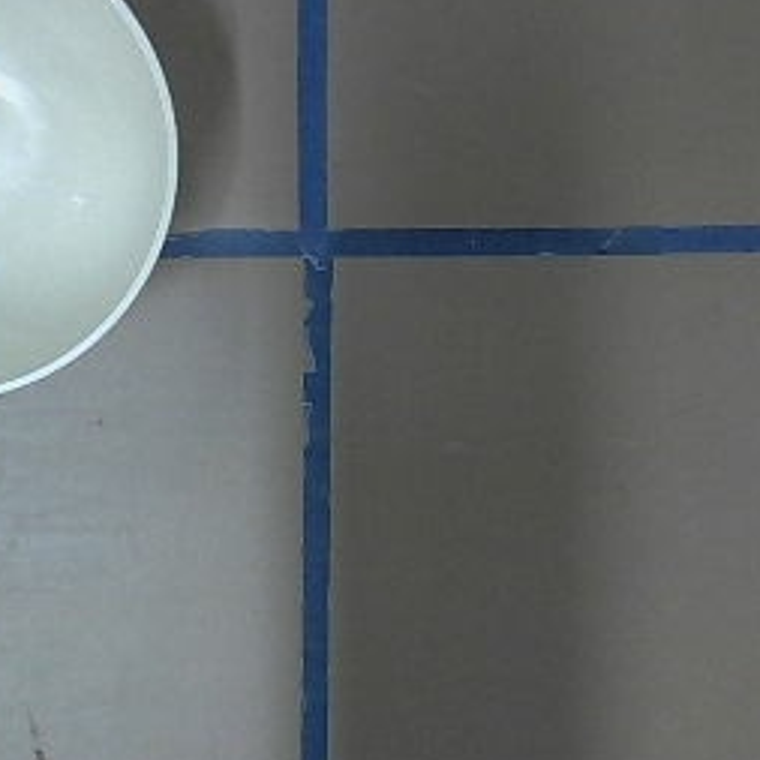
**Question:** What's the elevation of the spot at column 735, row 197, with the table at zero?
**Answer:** 0.0cm

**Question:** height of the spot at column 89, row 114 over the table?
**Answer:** 1.5cm

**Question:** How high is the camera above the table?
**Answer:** 49.5cm

